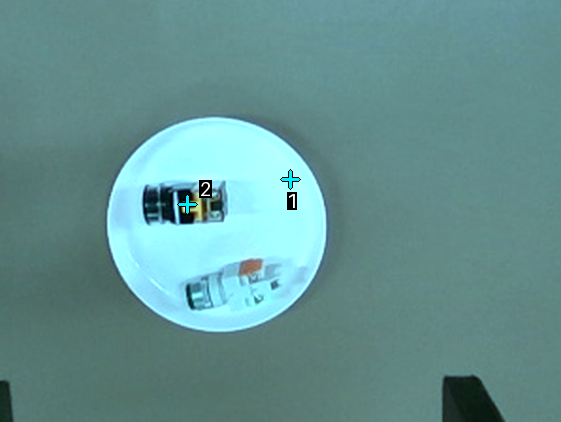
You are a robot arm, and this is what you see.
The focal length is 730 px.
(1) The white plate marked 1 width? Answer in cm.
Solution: 18.4
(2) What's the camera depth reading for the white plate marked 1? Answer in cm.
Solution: 61.3
